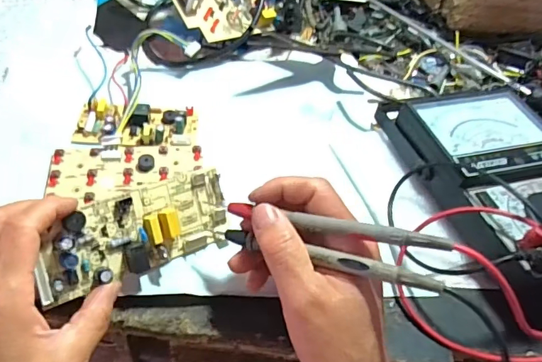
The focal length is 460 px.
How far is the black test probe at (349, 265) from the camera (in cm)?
26.1
